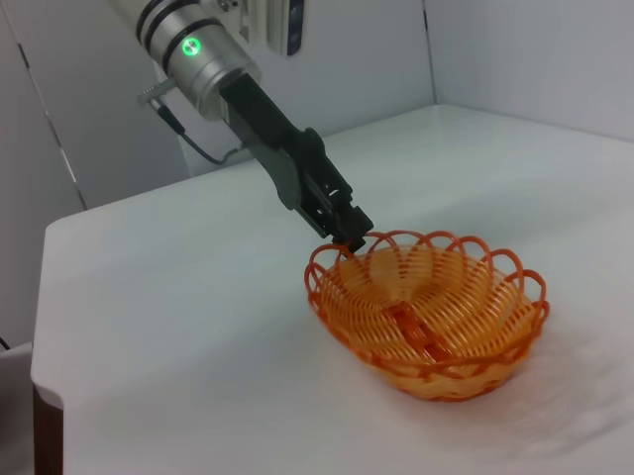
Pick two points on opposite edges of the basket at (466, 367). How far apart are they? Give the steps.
Actual size ≈ 13.5 cm
Edge pixels: (315, 313), (546, 319)
Apparent size = √((546 - 315)² + (319 - 313)²) = 231 px
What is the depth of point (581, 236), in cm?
46.1
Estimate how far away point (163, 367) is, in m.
0.418
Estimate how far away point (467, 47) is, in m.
0.824
